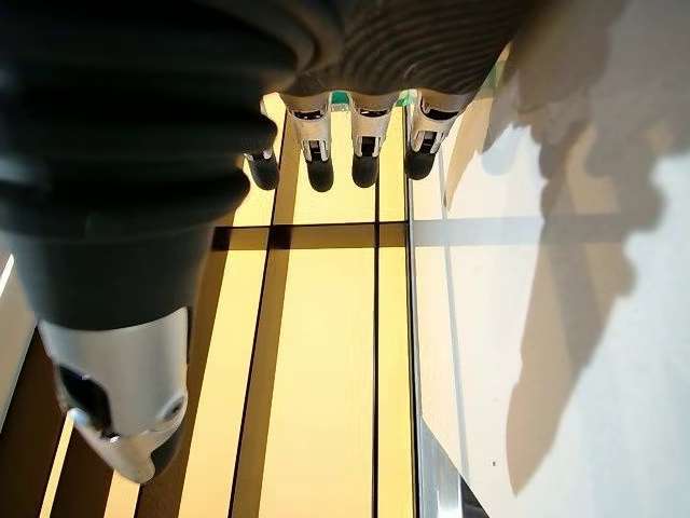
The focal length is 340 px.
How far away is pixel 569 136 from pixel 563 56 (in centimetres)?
2.0

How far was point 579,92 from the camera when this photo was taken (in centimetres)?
7.9

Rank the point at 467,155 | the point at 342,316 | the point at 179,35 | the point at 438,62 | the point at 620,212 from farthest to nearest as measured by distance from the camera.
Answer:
1. the point at 342,316
2. the point at 467,155
3. the point at 438,62
4. the point at 620,212
5. the point at 179,35

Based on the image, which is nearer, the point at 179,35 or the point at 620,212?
the point at 179,35

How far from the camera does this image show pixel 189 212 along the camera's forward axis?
58 mm

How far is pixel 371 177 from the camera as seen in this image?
0.568ft

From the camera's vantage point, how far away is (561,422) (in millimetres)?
92

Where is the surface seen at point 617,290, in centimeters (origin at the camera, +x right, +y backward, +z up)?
(5.8, -6.9, -0.3)

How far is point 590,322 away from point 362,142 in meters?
0.11

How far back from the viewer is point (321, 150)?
0.502 feet

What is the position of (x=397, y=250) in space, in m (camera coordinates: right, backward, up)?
(0.141, -0.699, 0.050)

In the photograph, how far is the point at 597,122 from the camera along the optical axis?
0.240 feet

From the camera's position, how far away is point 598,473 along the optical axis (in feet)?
0.25

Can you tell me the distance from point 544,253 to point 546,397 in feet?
0.14

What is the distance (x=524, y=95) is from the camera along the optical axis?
0.11 m

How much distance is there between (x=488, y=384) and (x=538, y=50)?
12.8 cm

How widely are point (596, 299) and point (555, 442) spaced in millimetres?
46

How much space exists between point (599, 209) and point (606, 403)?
4.1cm

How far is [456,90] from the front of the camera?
10.1cm

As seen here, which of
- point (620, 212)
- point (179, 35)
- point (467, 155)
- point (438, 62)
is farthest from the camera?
point (467, 155)

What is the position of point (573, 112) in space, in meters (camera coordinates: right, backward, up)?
(0.059, -0.082, 0.039)

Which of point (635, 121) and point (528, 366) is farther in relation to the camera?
point (528, 366)

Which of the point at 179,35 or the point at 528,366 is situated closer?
the point at 179,35
